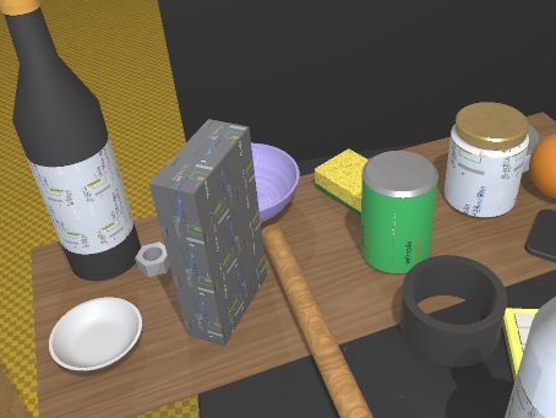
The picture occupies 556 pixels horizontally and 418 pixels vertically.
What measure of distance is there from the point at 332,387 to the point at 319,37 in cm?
67.2

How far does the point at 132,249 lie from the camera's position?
68.0cm

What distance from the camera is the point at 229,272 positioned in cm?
56.9

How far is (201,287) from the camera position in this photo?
1.805 feet

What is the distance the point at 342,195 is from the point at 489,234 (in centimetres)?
17.1

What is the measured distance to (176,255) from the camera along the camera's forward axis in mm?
535

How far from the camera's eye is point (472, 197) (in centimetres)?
68.4

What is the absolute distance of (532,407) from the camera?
364mm

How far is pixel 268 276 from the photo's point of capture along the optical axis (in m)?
0.661

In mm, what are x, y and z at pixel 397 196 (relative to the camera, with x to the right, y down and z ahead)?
(111, -11, 579)

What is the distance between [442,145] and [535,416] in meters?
0.501

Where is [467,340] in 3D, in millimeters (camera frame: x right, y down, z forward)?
(163, 113, 533)

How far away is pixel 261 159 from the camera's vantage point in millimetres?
769
